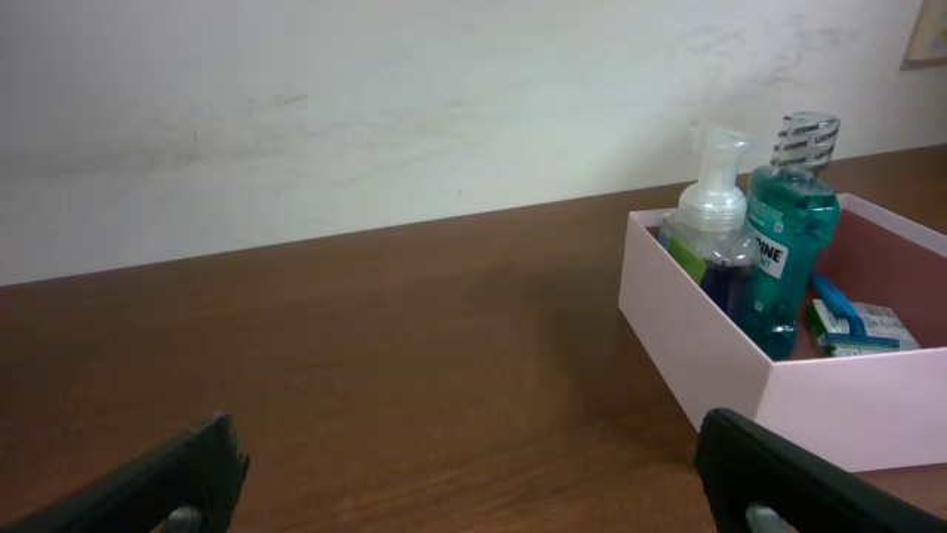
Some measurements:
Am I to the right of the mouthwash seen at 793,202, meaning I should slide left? no
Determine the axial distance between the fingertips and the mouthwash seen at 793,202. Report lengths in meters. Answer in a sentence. Projected onto the approach axis, the distance from the fingertips to the mouthwash seen at 793,202 comes to 0.225 m.
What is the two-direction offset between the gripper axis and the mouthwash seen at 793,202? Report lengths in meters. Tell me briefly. You'd move 0.206 m right and 0.025 m down.
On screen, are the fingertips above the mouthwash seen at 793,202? No.
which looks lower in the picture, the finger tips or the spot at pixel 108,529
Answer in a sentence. In the picture, the spot at pixel 108,529 appears lower than the finger tips.
